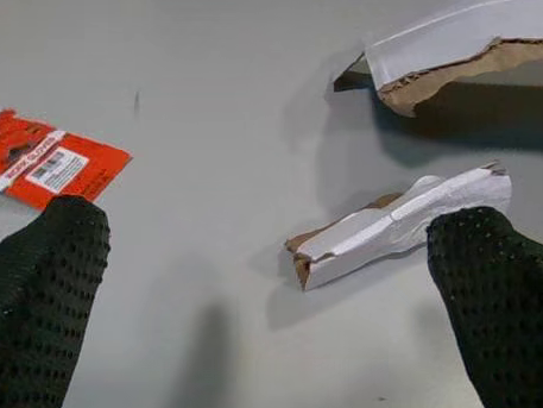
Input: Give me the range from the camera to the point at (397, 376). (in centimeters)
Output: 16.0 centimeters.
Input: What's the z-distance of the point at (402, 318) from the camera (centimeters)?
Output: 17.7 centimeters.
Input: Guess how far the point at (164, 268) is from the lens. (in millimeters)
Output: 193 millimeters.
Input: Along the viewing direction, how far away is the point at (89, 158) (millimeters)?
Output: 243 millimeters.
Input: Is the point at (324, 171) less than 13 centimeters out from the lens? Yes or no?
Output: No.
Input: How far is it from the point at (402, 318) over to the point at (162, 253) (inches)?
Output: 3.8 inches.
